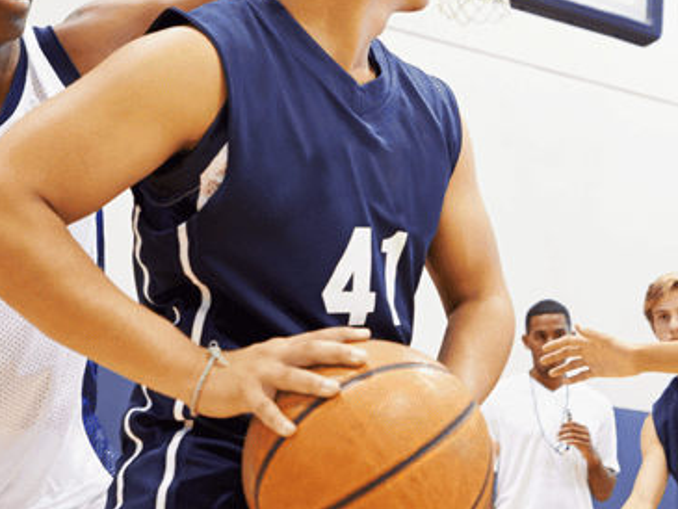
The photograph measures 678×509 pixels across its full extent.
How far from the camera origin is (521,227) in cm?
765

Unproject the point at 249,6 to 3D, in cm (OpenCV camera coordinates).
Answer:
(-10, -28, 152)

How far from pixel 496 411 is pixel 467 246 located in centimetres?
385

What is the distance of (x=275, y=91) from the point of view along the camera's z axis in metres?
1.44

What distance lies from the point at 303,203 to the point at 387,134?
0.56 ft

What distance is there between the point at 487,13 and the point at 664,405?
2.99 metres

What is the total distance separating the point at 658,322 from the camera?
438 cm

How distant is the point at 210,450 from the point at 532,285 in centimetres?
629

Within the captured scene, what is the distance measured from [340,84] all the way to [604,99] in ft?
22.1

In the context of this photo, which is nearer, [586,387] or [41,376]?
[41,376]

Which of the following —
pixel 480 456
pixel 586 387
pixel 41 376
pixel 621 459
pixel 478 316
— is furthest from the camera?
pixel 621 459

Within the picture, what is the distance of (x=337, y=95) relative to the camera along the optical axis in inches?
59.3

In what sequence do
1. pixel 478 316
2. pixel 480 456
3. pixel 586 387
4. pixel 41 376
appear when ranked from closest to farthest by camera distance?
1. pixel 480 456
2. pixel 478 316
3. pixel 41 376
4. pixel 586 387

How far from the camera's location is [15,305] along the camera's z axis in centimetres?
133

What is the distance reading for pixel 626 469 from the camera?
751 cm

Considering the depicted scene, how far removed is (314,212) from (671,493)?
6.47m

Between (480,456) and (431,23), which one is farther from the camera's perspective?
(431,23)

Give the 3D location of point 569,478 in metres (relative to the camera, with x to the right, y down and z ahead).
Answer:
(0.94, 0.91, 5.12)

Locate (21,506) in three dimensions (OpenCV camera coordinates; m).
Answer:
(-0.48, 0.39, 2.01)

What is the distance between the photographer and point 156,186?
1.43 meters

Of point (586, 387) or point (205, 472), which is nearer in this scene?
point (205, 472)

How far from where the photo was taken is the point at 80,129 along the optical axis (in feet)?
4.35

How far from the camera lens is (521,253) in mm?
7606
